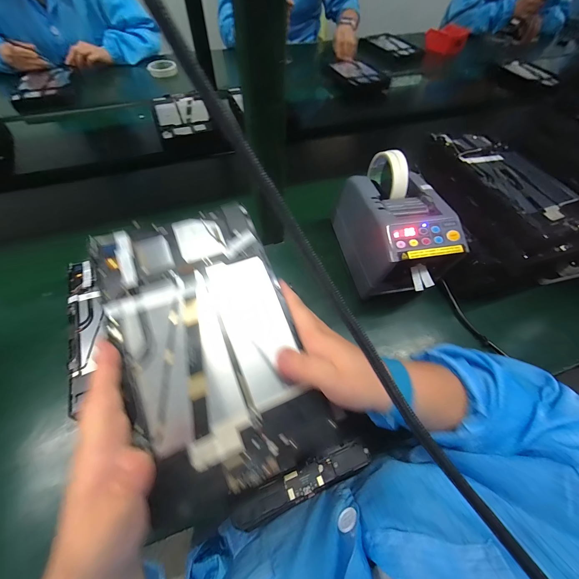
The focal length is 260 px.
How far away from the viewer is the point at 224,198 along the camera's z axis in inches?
30.90

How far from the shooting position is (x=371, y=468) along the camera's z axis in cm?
27.8

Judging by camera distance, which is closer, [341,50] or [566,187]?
[566,187]

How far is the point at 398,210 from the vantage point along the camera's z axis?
13.43 inches

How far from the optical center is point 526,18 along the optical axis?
1160 millimetres

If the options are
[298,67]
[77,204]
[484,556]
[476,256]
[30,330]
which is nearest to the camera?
[484,556]

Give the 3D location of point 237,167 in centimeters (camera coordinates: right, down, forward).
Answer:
(-15.2, -35.7, 74.7)

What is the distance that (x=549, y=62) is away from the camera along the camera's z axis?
56.46 inches

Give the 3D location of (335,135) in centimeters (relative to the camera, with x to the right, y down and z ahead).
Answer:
(19.8, -67.0, 111.0)

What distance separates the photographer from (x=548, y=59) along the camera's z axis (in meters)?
1.448

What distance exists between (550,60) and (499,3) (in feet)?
1.966

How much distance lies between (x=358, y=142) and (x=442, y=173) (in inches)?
29.98

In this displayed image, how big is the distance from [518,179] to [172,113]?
81.0 centimetres

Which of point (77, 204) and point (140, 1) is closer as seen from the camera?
point (77, 204)

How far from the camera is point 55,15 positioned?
0.849 meters

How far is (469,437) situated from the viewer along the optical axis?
0.709ft

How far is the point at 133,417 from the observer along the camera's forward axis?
19.3 centimetres

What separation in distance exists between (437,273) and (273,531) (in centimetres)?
36.4

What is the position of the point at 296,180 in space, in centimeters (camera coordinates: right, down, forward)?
(3.8, -57.0, 133.4)

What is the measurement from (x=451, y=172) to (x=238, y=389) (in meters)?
0.452

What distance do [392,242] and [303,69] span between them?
1.404 meters

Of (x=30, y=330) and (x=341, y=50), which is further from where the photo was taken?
(x=341, y=50)

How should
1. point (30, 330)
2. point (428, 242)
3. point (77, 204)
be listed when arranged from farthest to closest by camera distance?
point (77, 204) → point (30, 330) → point (428, 242)
